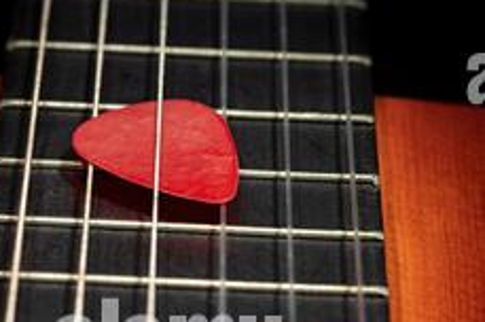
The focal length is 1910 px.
3D dist the red guitar pick at pixel x=178, y=149 to pixel x=441, y=128: 5.1cm
3D distance between pixel x=37, y=217 and pixel x=250, y=85: 5.0cm
the red guitar pick depth value: 30.8cm
viewer distance to pixel x=37, y=217: 30.2cm
lens-to-pixel x=263, y=189 distance: 31.1cm
